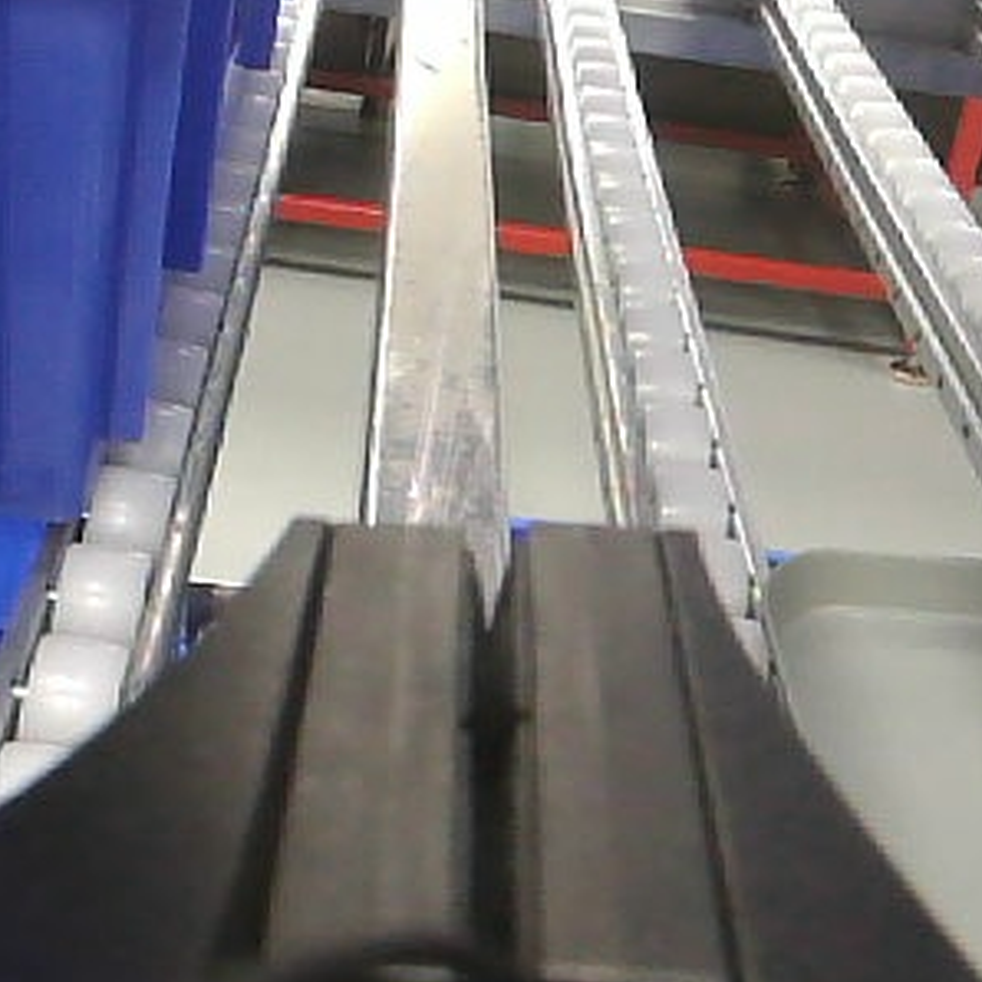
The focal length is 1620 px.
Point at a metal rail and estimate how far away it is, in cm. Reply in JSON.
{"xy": [667, 459], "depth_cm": 53.3}
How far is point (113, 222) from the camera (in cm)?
41.3
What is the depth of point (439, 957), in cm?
7.2
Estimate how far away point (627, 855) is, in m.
0.081
